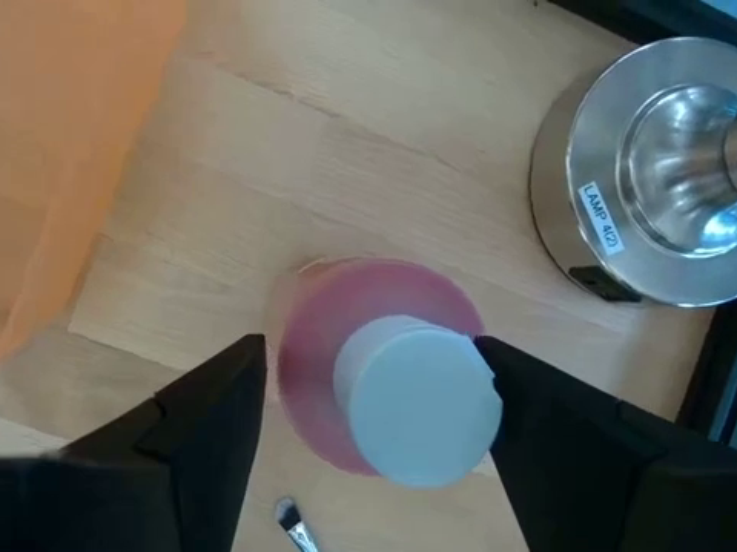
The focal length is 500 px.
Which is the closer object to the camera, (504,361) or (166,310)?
(504,361)

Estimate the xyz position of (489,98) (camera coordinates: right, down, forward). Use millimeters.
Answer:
(61, -91, 259)

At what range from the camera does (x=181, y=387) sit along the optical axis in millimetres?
77

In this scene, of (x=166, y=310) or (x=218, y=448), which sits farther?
(x=166, y=310)

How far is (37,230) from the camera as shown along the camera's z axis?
0.712 feet

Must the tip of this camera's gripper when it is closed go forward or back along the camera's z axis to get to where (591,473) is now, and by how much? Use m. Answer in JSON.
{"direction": "back", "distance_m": 0.041}

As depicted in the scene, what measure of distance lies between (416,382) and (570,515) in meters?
0.029

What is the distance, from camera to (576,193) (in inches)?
9.15

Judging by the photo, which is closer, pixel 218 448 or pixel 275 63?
pixel 218 448

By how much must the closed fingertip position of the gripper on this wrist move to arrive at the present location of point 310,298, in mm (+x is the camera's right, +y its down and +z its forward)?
(-15, -13, 4)

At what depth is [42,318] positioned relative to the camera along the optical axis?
0.219 m

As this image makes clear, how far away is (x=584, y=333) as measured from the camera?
0.897 feet

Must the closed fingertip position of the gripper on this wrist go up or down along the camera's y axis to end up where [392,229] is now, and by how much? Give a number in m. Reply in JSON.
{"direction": "up", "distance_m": 0.041}

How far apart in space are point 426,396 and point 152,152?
0.195 metres

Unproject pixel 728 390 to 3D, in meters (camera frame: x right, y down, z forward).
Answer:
(0.184, 0.059, 0.271)

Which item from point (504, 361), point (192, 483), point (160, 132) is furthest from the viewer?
point (160, 132)

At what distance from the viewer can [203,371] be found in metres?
0.083

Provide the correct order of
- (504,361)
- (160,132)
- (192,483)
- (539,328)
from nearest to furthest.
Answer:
(192,483)
(504,361)
(160,132)
(539,328)

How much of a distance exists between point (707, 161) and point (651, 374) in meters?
0.123

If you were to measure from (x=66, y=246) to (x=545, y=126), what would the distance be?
0.789ft

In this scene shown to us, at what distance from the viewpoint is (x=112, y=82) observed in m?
0.222

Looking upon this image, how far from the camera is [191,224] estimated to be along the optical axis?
23.1cm

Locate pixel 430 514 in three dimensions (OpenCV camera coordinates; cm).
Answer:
(3.1, 12.2, 25.9)

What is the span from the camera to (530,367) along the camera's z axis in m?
0.090

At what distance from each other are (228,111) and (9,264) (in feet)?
0.405

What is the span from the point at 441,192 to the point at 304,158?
0.232ft

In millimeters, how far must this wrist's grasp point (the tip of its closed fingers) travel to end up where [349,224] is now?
144
